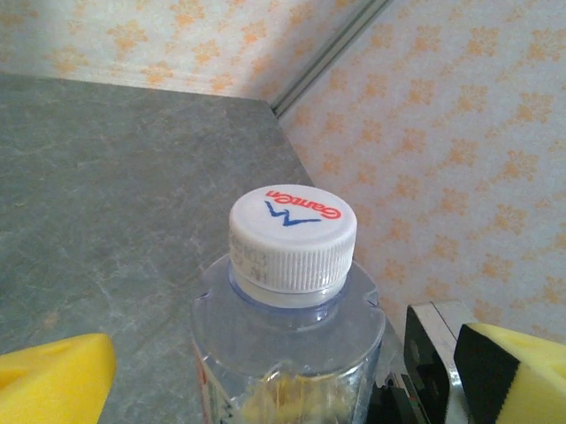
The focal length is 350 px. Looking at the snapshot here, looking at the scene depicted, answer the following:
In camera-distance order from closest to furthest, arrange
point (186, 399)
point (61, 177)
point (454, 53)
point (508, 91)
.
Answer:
point (186, 399), point (61, 177), point (508, 91), point (454, 53)

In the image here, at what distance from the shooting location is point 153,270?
46.0 centimetres

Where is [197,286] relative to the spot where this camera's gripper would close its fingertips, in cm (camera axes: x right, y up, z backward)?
(-11.6, -7.0, -39.6)

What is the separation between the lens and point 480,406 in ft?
0.27

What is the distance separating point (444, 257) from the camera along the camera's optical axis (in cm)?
68.9

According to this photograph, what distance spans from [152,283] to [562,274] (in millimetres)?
644

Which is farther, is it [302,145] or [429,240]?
[302,145]

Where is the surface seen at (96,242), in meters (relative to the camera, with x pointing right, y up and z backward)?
(-0.228, -0.037, -0.433)

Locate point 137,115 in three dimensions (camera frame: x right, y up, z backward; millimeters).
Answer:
(-233, 161, -572)

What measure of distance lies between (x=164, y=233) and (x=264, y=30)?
411 millimetres

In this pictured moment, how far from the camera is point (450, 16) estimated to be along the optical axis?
24.06 inches

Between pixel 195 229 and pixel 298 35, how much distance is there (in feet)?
1.45

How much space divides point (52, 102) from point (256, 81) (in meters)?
0.40

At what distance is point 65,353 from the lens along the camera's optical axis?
0.253 feet

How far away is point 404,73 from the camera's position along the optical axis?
679mm

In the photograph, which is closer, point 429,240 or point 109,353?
point 109,353

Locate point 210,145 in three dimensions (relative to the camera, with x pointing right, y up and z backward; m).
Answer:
(-0.128, 0.125, -0.646)

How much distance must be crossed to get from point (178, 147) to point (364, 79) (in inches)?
16.43

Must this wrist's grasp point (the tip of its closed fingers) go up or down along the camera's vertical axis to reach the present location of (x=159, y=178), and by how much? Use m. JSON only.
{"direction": "up", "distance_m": 0.087}

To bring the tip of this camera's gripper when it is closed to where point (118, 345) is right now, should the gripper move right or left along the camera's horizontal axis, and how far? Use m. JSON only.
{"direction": "left", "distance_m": 0.183}

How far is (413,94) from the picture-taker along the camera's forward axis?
0.68 metres

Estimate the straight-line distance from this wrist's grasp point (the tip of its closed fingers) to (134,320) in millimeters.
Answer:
378

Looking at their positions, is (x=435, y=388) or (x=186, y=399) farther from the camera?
(x=186, y=399)

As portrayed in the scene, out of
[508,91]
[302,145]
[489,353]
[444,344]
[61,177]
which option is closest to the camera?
[489,353]

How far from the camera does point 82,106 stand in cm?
51.4

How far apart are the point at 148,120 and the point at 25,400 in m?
0.58

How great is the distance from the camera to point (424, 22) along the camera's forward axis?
2.103ft
